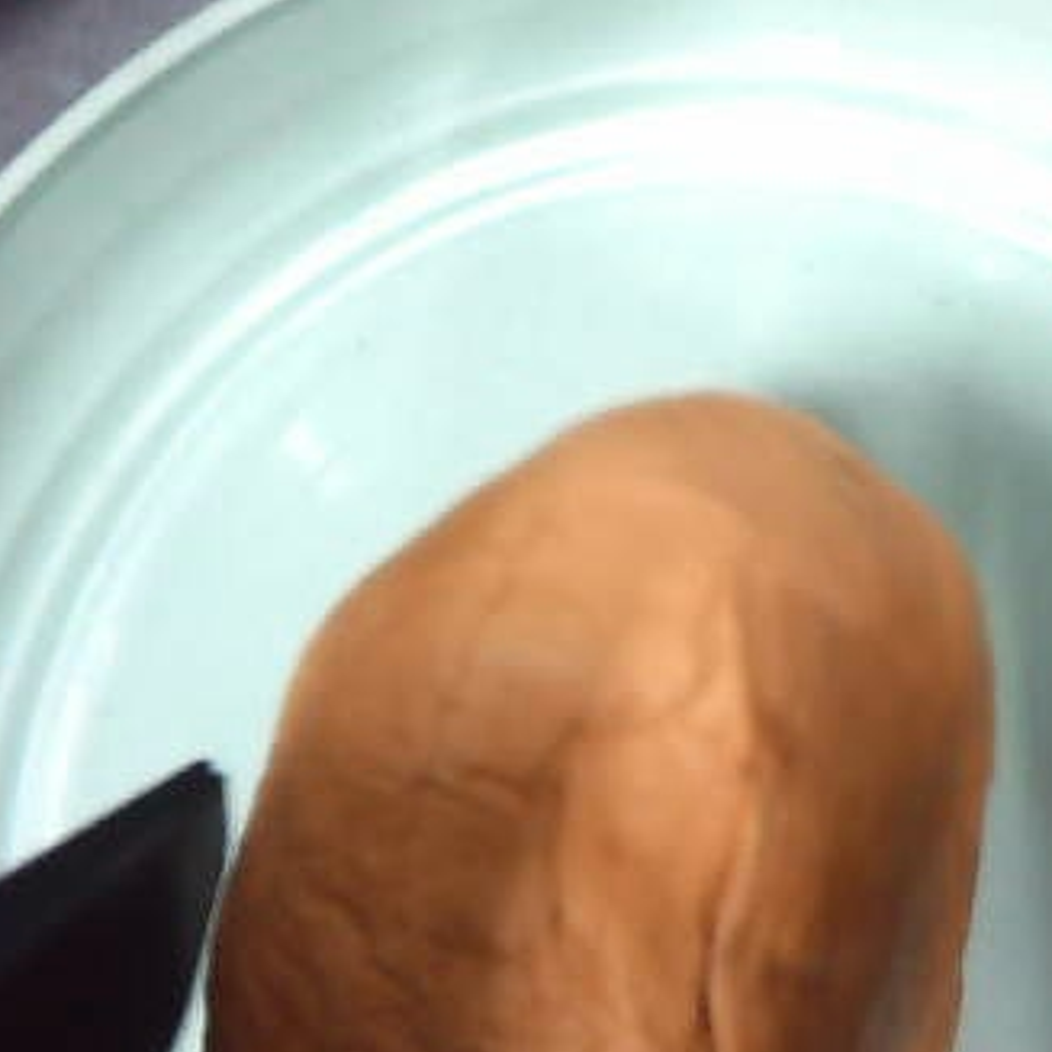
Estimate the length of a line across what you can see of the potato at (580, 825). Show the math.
Physical span: about 5.0 cm
Edge pixels: (258, 793), (975, 866)
Apparent span = sqrt((975 - 258)^2 + (866 - 793)^2) = 721 px
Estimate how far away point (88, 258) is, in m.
0.16
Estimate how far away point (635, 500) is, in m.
0.10
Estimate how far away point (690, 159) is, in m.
0.15
